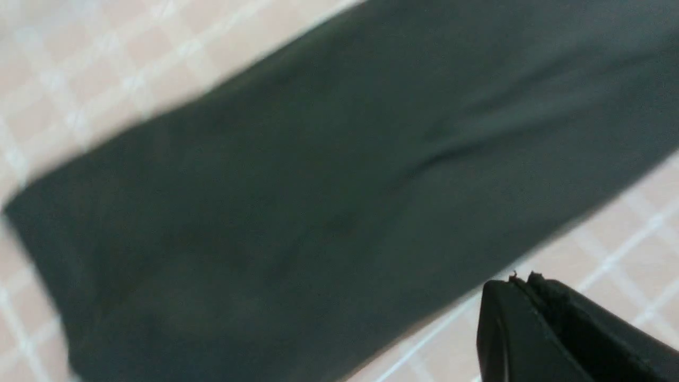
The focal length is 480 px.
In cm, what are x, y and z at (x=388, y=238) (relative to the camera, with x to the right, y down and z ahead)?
(3.3, 2.9, 33.2)

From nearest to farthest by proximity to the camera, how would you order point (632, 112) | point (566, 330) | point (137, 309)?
point (566, 330)
point (137, 309)
point (632, 112)

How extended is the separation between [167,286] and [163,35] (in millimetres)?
201

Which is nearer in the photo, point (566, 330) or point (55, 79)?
point (566, 330)

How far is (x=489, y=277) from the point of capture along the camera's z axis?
12.82 inches

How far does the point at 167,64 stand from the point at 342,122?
0.151 m

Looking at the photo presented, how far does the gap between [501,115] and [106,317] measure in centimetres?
31.1

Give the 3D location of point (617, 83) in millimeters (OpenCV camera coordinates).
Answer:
(207, -85, 361)

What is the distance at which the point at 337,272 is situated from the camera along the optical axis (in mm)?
326

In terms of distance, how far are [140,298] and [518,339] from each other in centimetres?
29.1

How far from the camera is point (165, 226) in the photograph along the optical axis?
338 millimetres

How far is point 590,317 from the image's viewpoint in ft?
0.317

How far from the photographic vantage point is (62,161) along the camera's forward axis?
1.171 ft

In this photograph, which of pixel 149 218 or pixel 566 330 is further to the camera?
pixel 149 218

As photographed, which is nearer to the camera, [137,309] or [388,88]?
[137,309]

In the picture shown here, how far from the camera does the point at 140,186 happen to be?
1.138 ft

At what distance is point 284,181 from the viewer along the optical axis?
0.338 meters

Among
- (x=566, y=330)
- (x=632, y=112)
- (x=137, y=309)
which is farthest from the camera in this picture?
(x=632, y=112)

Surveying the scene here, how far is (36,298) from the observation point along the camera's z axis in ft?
1.080

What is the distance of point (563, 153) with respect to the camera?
34.8 cm

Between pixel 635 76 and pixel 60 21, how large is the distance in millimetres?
454

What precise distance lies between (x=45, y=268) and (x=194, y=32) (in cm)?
20.8

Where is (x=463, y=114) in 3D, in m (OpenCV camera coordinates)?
(0.092, -0.061, 0.357)
